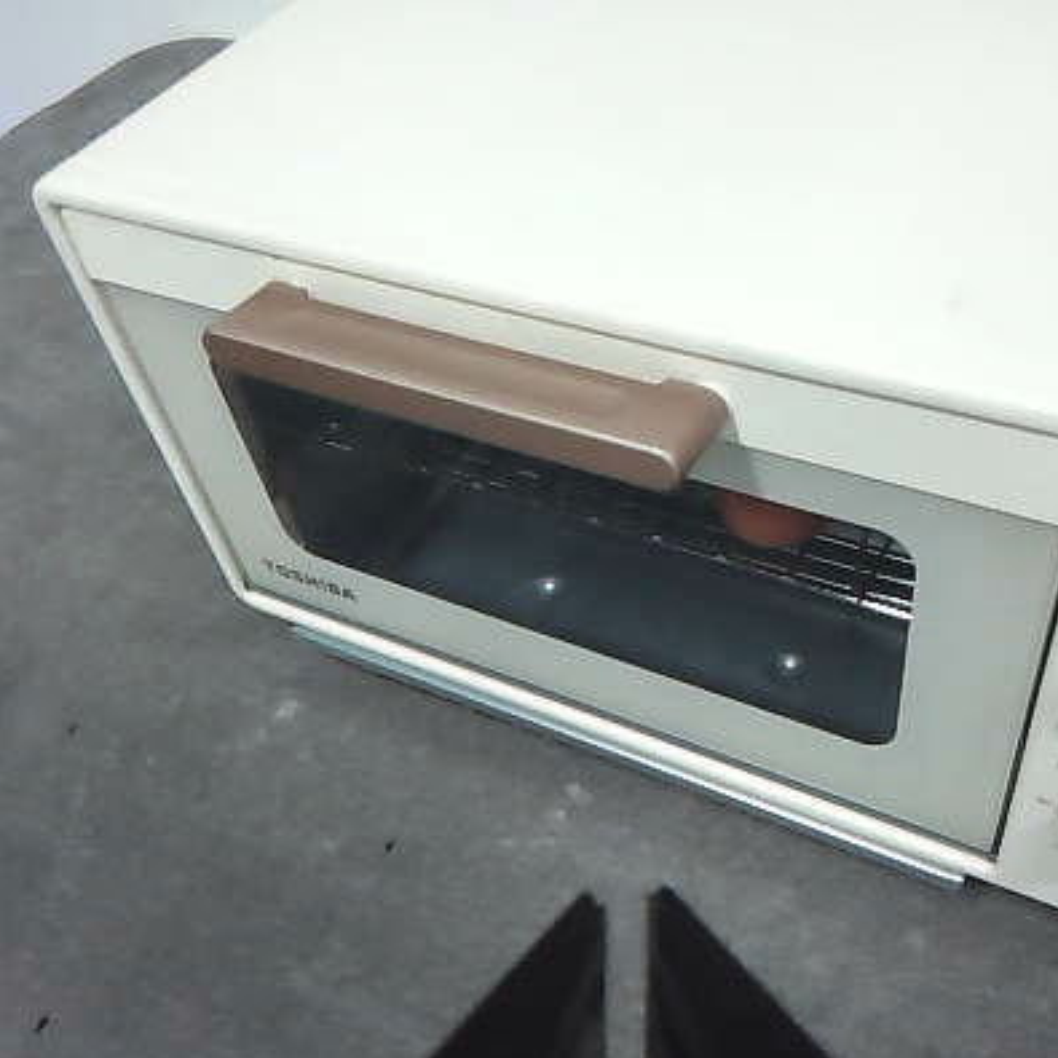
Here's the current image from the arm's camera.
1. Estimate the distance from the camera to the beige handle. In meters, please.
0.282 m
2. Grasp planning: width of the beige handle? In meters, please.
0.023 m
3. Estimate, in the real 3D scene, the distance from the beige handle located at (464, 387) to the oven located at (815, 245). In meters, please.
0.088 m
4. What's the distance from my viewpoint to the oven? In meters, please.
0.282 m
